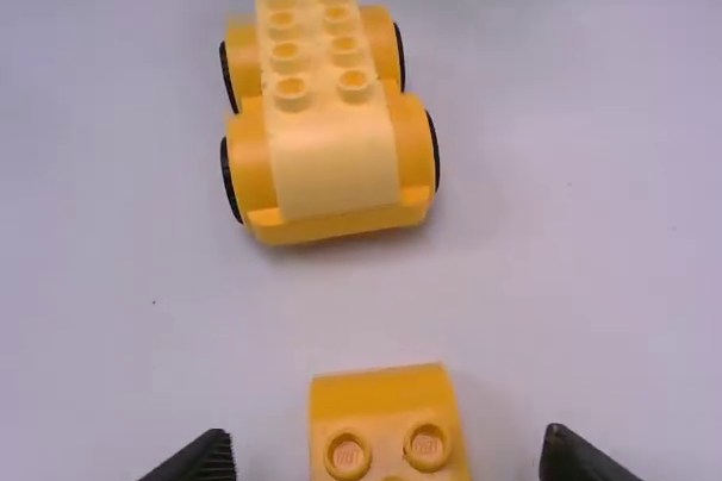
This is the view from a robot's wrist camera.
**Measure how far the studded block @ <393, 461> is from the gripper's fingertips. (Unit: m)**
0.005

